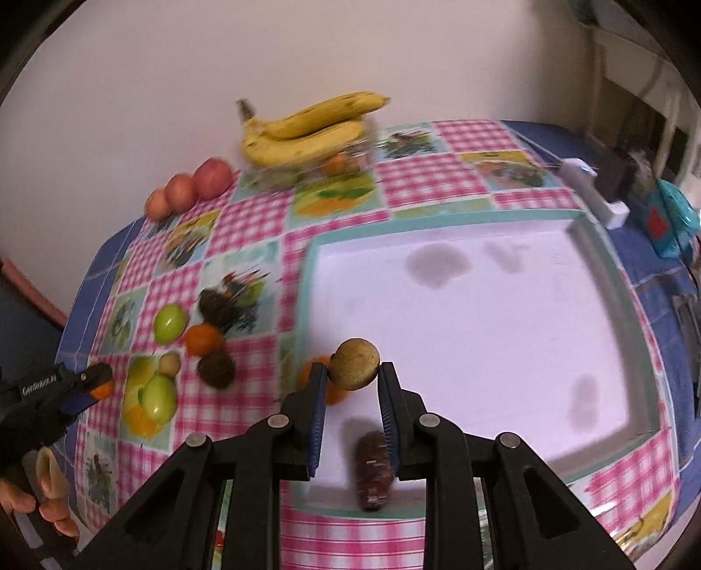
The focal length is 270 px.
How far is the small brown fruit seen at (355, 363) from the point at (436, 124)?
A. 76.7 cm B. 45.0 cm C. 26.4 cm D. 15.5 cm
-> B. 45.0 cm
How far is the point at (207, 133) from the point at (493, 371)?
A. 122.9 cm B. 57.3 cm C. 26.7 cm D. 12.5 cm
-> B. 57.3 cm
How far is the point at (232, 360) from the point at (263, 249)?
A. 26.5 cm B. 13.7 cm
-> B. 13.7 cm
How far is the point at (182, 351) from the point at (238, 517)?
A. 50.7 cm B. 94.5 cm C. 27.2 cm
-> C. 27.2 cm
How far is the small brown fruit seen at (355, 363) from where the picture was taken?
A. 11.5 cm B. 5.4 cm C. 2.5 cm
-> A. 11.5 cm
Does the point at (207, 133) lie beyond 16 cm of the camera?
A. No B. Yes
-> B. Yes
